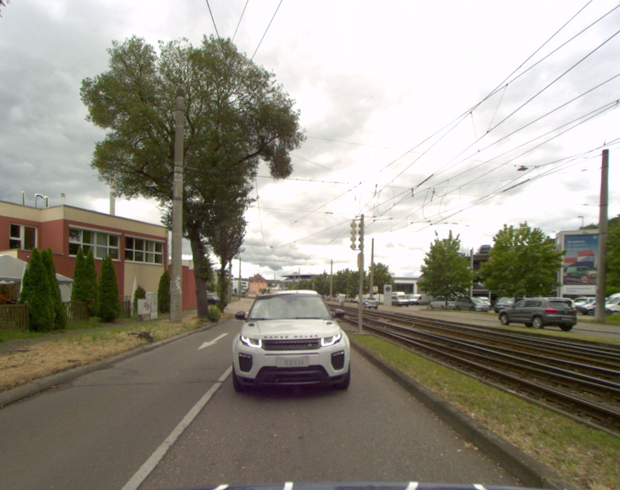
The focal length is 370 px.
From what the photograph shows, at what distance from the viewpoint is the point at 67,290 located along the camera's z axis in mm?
17074

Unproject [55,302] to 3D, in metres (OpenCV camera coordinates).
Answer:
(-9.79, 2.22, 13.46)

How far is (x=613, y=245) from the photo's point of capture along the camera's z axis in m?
24.5

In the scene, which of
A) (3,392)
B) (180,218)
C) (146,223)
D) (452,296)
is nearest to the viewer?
(3,392)

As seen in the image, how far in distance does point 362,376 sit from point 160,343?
7633 mm

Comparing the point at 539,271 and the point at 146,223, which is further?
the point at 539,271

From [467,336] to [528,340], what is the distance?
6.91 feet

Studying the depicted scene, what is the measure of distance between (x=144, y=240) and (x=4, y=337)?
58.5ft

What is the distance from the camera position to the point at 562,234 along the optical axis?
55991mm

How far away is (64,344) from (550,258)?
1417 inches

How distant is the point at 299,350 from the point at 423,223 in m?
17.9

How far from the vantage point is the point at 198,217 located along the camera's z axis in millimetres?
19956

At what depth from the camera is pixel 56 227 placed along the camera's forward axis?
22917 mm

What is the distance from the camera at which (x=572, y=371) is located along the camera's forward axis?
8298 millimetres

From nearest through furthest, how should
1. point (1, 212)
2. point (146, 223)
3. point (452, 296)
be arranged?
point (1, 212), point (146, 223), point (452, 296)

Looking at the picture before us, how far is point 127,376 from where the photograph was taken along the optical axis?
297 inches

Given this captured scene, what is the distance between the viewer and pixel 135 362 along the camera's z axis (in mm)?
9051

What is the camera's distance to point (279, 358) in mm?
5088

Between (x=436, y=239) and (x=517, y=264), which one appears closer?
(x=517, y=264)

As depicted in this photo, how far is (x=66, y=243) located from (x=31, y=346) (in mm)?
14188

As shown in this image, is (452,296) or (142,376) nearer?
(142,376)

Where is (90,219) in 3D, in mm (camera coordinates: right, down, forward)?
(-14697, -1619, 24354)

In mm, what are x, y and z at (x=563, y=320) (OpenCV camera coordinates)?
(12144, 3720, 18166)
